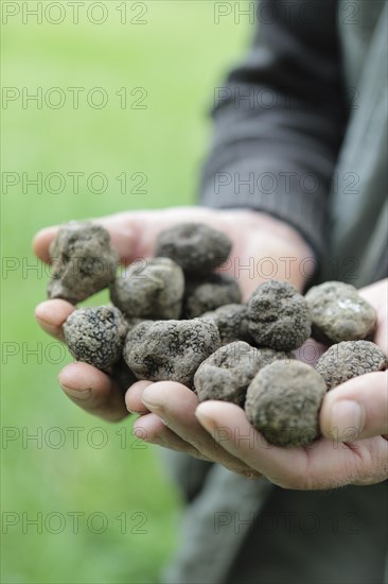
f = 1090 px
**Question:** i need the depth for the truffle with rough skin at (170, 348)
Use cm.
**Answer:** Approximately 45.3 cm.

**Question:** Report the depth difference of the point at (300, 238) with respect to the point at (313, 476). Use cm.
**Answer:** I'd say 16.5 cm.

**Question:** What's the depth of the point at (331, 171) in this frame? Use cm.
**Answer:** Roughly 60.9 cm from the viewpoint.

